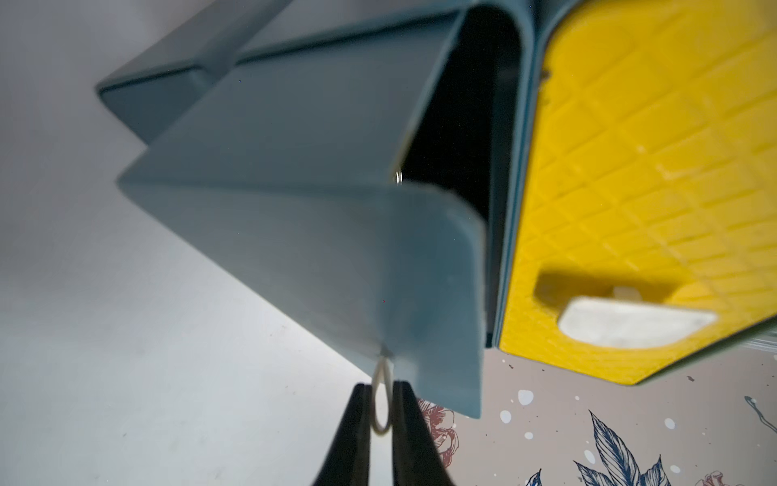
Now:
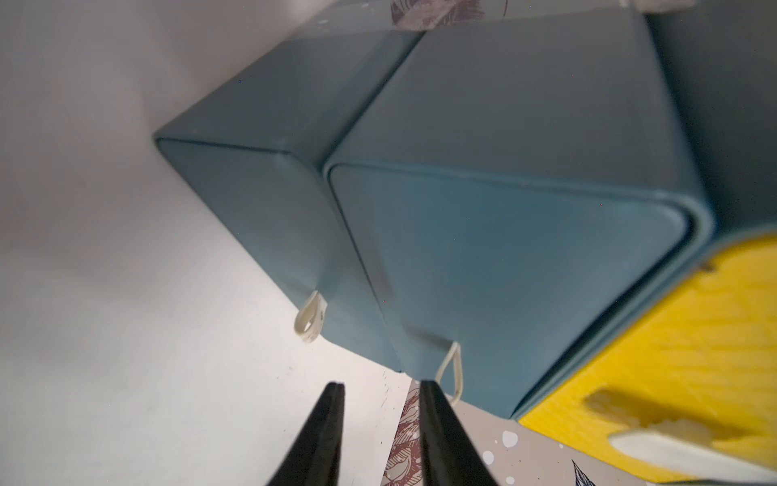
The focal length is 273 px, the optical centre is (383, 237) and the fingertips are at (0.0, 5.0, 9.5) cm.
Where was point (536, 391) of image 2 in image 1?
[494, 298]
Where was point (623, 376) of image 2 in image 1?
[549, 247]
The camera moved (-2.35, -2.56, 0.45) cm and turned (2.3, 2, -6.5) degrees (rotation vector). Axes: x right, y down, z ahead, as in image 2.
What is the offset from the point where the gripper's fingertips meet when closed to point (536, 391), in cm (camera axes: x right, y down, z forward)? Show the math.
Same point in image 1: (494, 298)
Lens distortion: small, but non-square pixels can throw off triangulation
Depth: about 11.3 cm
Right of the camera: about 6.3 cm
Down from the camera: about 6.0 cm
Offset = (right, down, depth) - fingertips = (6.3, 6.0, 11.3) - (0.0, 5.0, 9.5) = (6.3, 1.0, 1.8) cm
Would the fingertips close on that exact spot? no
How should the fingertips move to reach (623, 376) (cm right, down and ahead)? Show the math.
Same point in image 1: (549, 247)
Lens distortion: small, but non-square pixels can throw off triangulation
Depth: about 7.7 cm
Right of the camera: about 6.8 cm
Down from the camera: about 3.7 cm
Offset = (right, down, depth) - fingertips = (6.8, 3.7, 7.7) - (0.0, 5.0, 9.5) = (6.8, -1.3, -1.8) cm
Would the fingertips close on that exact spot? no
